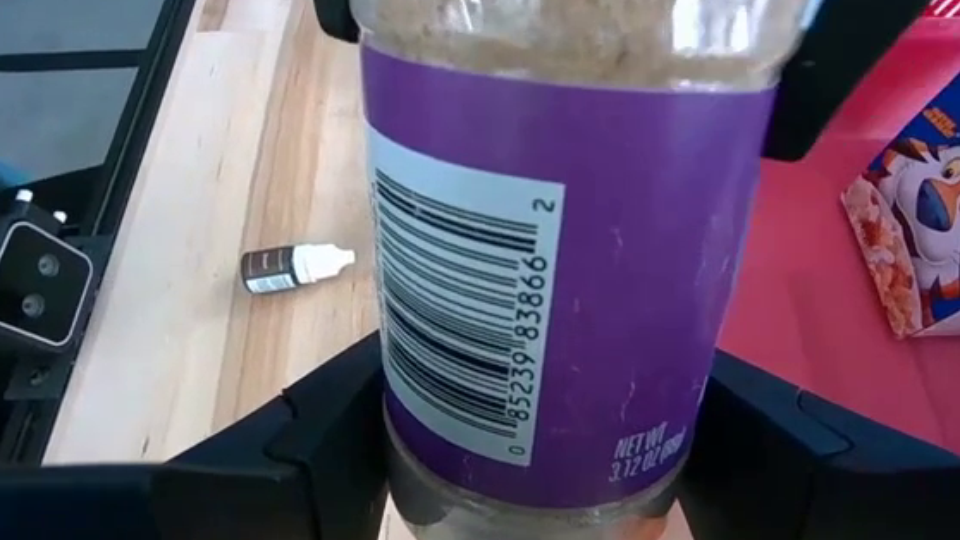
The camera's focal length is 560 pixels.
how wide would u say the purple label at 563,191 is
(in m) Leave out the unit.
0.04
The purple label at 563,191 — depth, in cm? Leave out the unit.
5
